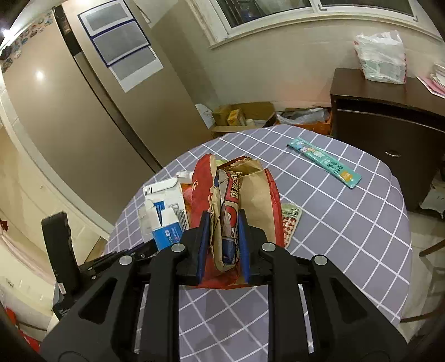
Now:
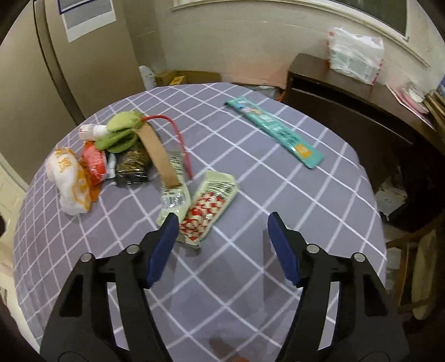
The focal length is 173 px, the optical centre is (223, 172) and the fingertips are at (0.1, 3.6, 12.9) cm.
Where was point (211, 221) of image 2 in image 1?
[290, 235]
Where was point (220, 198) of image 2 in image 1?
[293, 219]
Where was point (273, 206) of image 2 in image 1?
[326, 218]
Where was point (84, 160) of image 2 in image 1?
[185, 199]
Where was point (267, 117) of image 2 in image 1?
[319, 153]
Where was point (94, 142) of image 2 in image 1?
[190, 185]
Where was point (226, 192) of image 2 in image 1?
[295, 214]
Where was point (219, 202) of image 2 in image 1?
[293, 222]
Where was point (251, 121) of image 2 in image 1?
[308, 158]
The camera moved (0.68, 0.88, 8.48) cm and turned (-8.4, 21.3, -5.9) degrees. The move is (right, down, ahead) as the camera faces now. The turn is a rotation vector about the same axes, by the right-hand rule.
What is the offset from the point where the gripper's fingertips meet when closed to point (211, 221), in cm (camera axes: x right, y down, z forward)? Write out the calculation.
Same point in image 1: (290, 235)
Lens distortion: too large to triangulate
Estimated depth ≈ 13.3 cm
Right of the camera ≈ -1.0 cm
Down from the camera ≈ 3.9 cm
From the fingertips = (right, down, depth) − fingertips = (-1.0, 3.9, 13.3) − (0.1, 3.6, 12.9) = (-1.1, 0.3, 0.4) cm
Would closing now pinch that exact spot? yes
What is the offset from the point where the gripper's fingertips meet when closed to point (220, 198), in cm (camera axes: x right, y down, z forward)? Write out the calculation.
Same point in image 1: (293, 219)
Lens distortion: small
Without the rotation = (293, 219) rotated by (8.4, -21.3, 5.9) degrees = (221, 193)
Parallax in y = 193 − 198 = -5 px, too small to triangulate
Estimated depth ≈ 14.1 cm
Right of the camera = (x − centre x) × depth ÷ focal length = (220 − 223) × 14.1 ÷ 173 = -0.2 cm
Down from the camera = (y − centre y) × depth ÷ focal length = (198 − 172) × 14.1 ÷ 173 = 2.1 cm
From the fingertips = (right, down, depth) − fingertips = (-0.2, 2.1, 14.1) − (0.1, 3.6, 12.9) = (-0.3, -1.5, 1.2) cm
Would closing now pinch that exact spot? no
